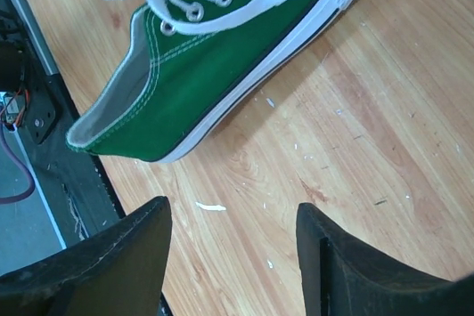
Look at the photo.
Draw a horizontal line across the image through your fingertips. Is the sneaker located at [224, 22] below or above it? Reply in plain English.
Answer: The sneaker located at [224, 22] appears above the fingertips in the image.
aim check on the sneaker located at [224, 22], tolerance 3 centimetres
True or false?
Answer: True.
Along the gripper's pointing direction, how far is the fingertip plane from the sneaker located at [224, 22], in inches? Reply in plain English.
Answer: Only counting the approach direction, the sneaker located at [224, 22] is forward of the fingertip plane by 4.5 inches.
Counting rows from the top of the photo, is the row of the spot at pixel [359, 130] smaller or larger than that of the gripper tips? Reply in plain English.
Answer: The row number is smaller for the spot at pixel [359, 130].
